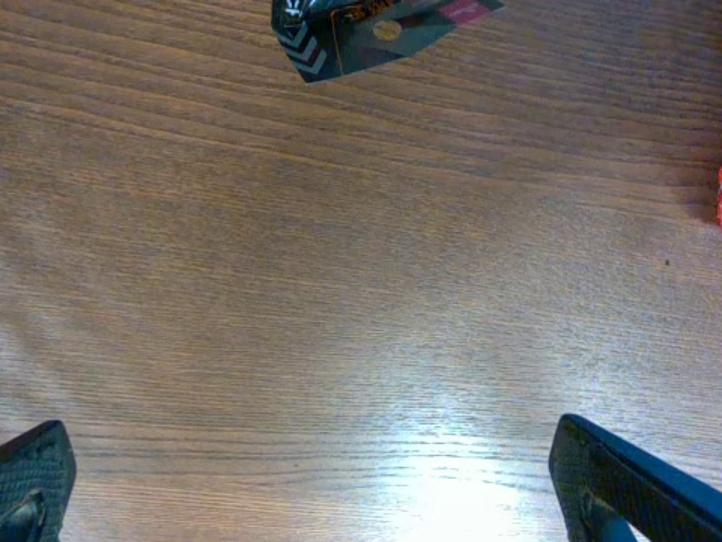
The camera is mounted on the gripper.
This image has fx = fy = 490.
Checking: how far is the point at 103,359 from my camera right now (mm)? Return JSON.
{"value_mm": 219}
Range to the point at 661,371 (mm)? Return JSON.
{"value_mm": 271}
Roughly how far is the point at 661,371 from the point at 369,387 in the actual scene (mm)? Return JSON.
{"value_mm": 156}
